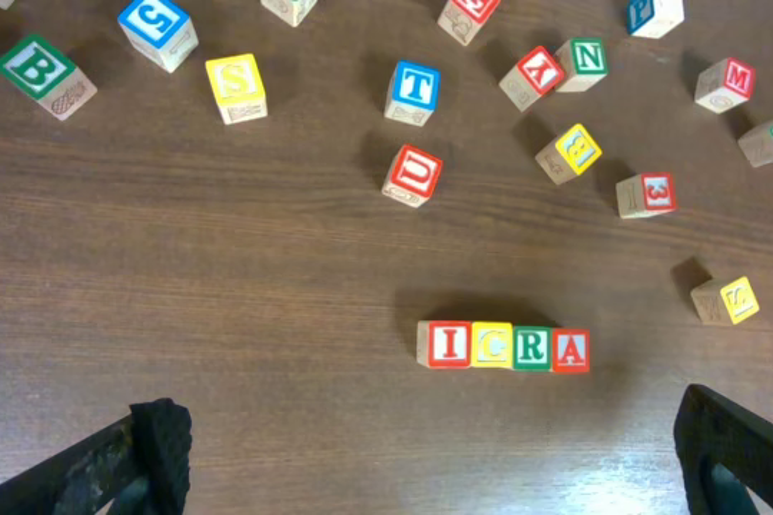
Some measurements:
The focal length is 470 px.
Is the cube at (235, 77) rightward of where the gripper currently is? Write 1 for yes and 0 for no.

0

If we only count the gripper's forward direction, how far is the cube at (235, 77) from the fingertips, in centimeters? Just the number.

24.3

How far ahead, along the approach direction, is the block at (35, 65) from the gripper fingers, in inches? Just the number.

8.5

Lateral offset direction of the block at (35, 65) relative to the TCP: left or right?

left

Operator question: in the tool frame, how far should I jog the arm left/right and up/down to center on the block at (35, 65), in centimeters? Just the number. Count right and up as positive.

(-22.1, 5.5)

